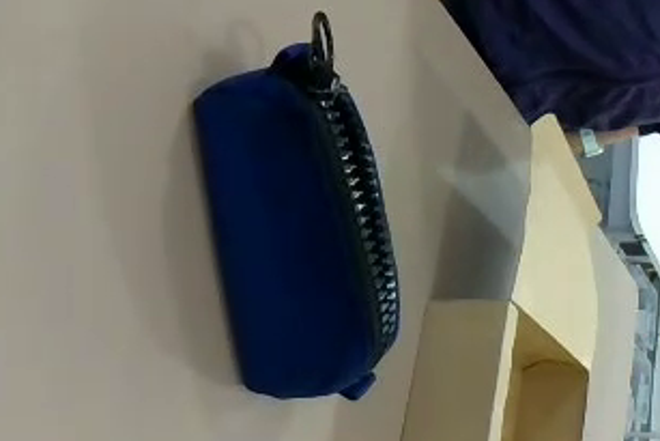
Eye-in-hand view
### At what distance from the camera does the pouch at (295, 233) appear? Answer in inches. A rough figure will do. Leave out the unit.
18

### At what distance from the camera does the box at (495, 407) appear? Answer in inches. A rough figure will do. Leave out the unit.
26

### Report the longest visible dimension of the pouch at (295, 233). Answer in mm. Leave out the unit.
205

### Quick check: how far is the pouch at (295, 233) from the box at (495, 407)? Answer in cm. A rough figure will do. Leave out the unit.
27

